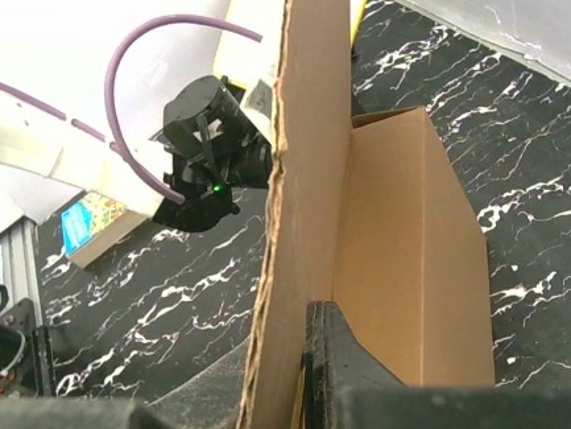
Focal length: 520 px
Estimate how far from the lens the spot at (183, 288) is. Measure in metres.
0.66
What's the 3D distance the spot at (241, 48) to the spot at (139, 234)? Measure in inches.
13
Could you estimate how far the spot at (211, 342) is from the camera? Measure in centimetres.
58
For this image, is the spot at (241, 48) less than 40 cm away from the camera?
no
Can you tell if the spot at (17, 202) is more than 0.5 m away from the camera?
yes
